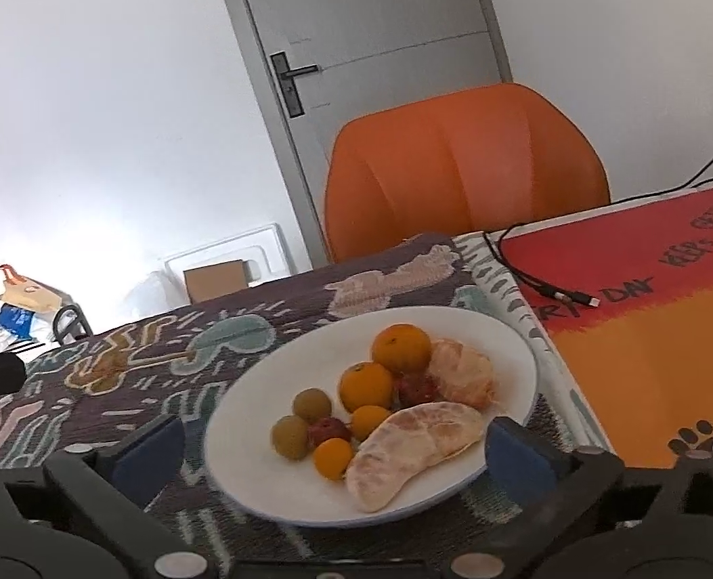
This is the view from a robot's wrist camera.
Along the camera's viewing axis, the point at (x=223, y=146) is 1.7 m out.
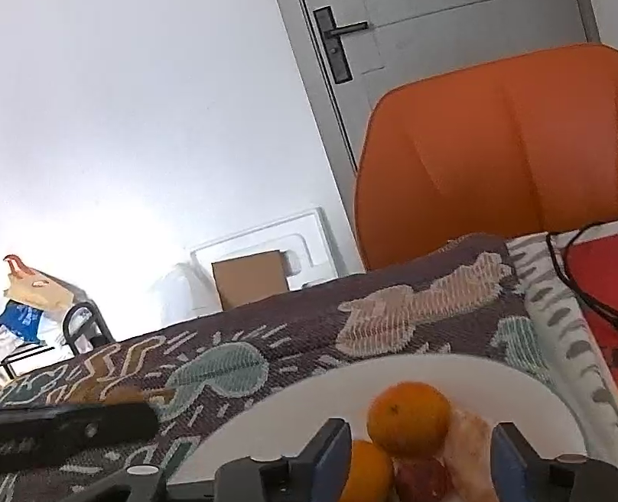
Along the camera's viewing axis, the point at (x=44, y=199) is 2.0 m out.
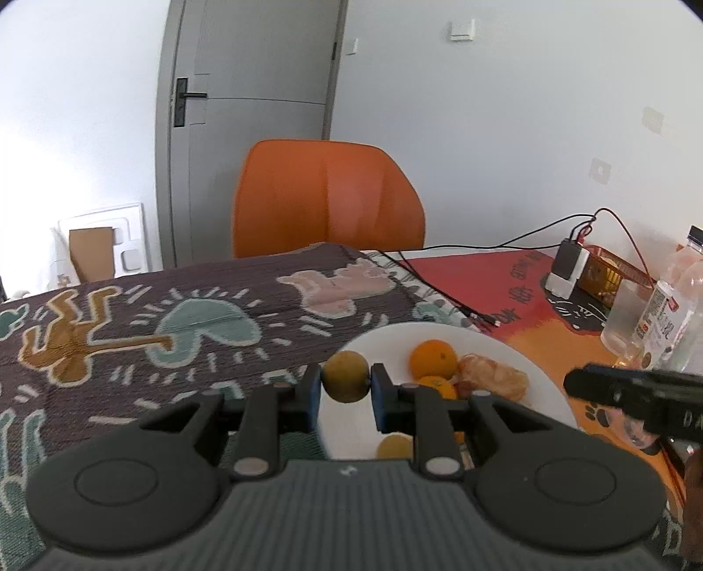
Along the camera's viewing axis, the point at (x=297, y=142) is 0.7 m out.
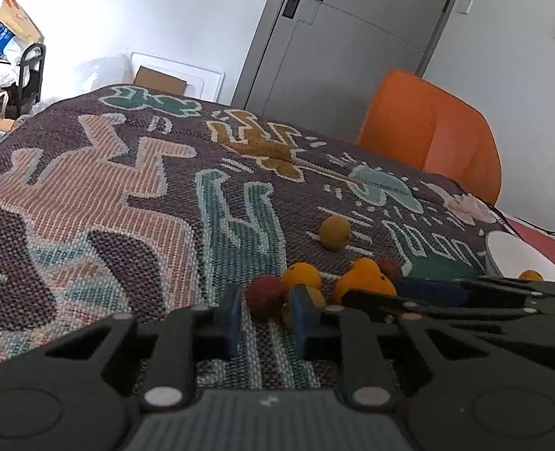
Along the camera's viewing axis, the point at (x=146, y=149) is 0.3 m out.
